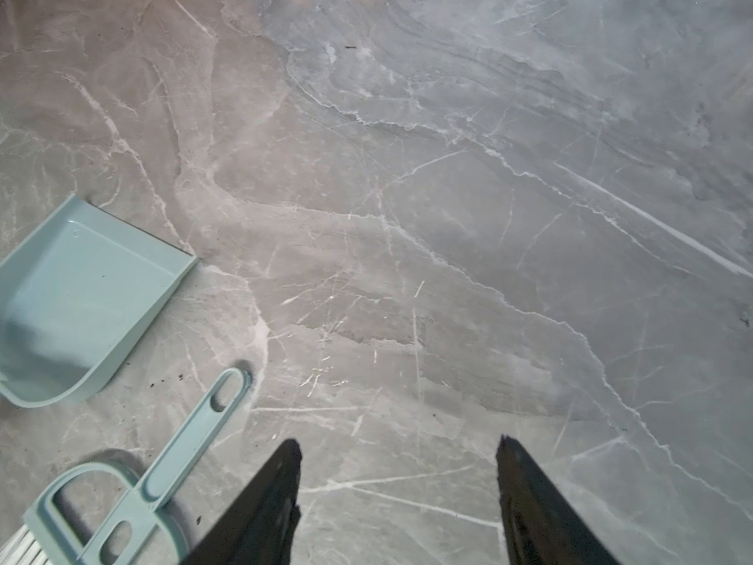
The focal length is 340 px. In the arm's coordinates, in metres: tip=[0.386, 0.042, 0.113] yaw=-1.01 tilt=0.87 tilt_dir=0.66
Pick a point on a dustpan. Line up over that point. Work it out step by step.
Dustpan: pixel (44, 330)
Going straight down, the gripper lands at: (414, 434)
Error right in the picture ≈ -0.258 m
Error up in the picture ≈ 0.062 m
Picture right, in the arm's axes = (cos(yaw), sin(yaw)) = (cos(-1.01), sin(-1.01)) = (0.532, -0.847)
Picture up, in the arm's axes = (-sin(yaw), cos(yaw)) = (0.847, 0.532)
Move = error right × picture right + error up × picture up = -0.258 × (0.532, -0.847) + 0.062 × (0.847, 0.532) = (-0.085, 0.252) m
Goal = tip + move = (0.386, 0.042) + (-0.085, 0.252) = (0.301, 0.294) m
Distance to move = √((-0.085)² + 0.252²) = 0.266 m
Lined up to begin with (within 0.02 m)? 0.266 ≥ 0.02, so no
